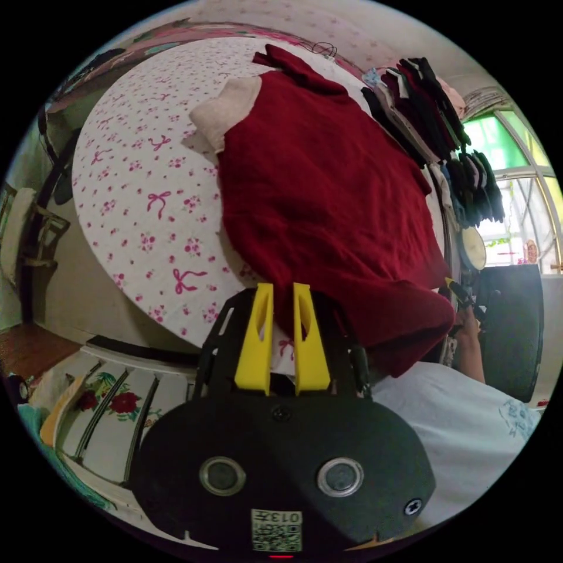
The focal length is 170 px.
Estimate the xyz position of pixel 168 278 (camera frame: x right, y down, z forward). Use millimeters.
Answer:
(-114, -7, 140)

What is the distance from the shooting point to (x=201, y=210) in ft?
0.500

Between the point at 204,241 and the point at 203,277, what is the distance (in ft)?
0.123

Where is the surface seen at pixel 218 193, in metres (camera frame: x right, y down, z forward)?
(-0.072, -0.102, 0.159)

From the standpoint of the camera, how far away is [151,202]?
12.8 centimetres

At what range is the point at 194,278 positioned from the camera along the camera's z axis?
0.497ft

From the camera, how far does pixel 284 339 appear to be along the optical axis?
0.636 ft

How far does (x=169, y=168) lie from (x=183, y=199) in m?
0.050

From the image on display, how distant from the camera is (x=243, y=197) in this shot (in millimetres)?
158

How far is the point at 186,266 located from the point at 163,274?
0.082 feet

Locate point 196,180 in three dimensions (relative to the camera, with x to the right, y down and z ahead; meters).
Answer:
(-0.097, -0.117, 0.147)

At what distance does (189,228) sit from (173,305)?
0.080 metres

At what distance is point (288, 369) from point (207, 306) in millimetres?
127

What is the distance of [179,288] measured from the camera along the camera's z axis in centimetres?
14.5

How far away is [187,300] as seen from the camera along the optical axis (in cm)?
14.8

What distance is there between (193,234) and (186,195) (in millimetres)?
46

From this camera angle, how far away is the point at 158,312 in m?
0.135

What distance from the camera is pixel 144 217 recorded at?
0.126 meters
